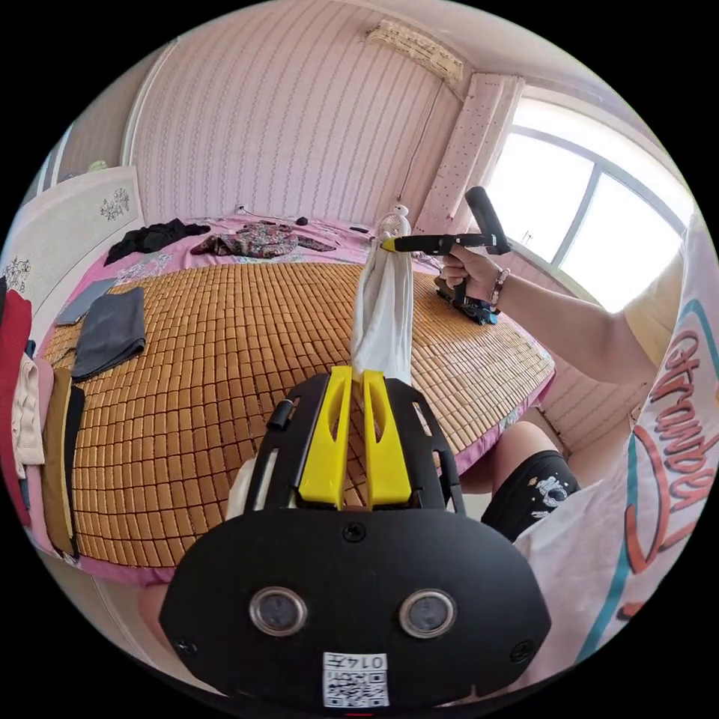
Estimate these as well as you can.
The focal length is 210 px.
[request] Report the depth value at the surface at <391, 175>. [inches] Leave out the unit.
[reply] 56.1
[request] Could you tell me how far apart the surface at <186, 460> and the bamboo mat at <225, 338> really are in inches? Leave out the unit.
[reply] 10.1
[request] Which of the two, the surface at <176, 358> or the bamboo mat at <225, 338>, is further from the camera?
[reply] bamboo mat at <225, 338>
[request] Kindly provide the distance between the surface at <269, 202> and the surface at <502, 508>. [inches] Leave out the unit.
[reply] 78.9
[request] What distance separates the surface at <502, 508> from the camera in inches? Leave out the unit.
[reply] 10.8
